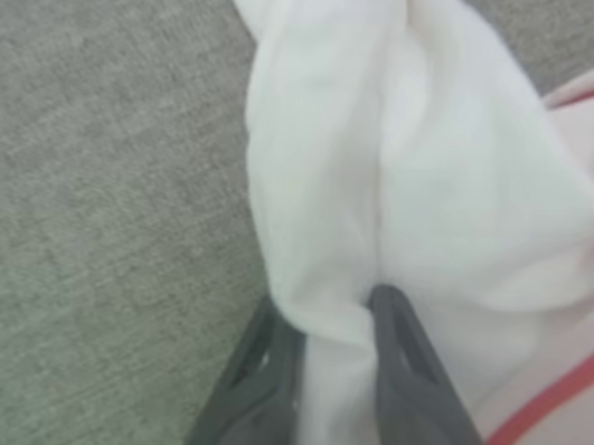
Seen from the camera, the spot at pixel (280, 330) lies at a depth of 8.8 centimetres.
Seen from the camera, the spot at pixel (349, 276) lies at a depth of 9.5 centimetres.
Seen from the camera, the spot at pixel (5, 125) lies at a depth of 10.8 centimetres.
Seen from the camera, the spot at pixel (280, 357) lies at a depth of 8.3 centimetres.
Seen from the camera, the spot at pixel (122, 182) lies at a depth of 10.4 centimetres.
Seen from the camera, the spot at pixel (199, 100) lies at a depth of 10.8 centimetres.
